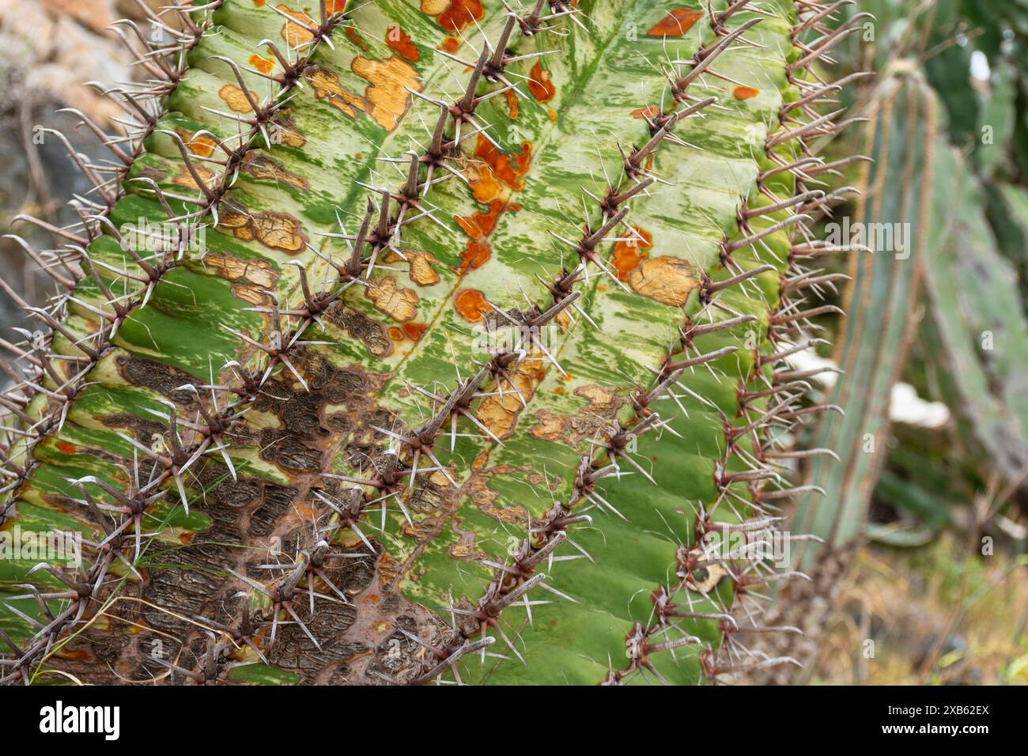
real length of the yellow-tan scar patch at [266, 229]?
Approximately 4.1 centimeters.

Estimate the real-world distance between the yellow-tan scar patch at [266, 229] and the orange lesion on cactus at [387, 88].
My estimate is 8.8 centimeters.

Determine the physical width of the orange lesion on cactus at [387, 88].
roughly 2.6 centimeters

